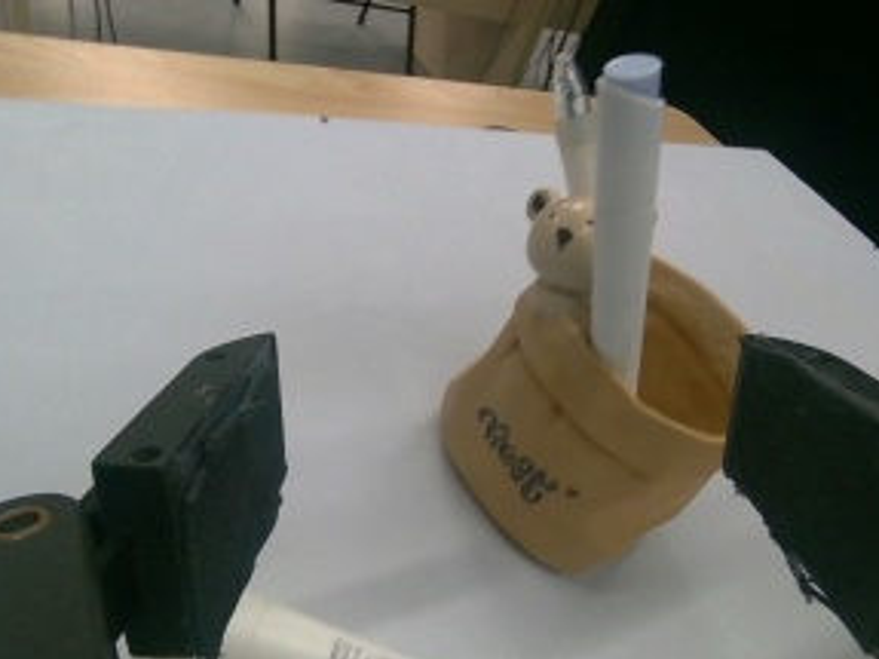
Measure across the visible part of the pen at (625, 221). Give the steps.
Real span ≈ 1.2 cm
Edge pixels: (594, 220), (652, 222)
Span in pixels = √((652 − 594)² + (222 − 220)²) = 58 px
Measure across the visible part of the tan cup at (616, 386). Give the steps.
Real span ≈ 9.8 cm
Edge pixels: (489, 514), (710, 293)
Span in pixels = √((710 − 489)² + (514 − 293)²) = 313 px
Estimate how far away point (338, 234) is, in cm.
29.8
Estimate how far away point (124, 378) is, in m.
0.212
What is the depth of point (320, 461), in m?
0.215
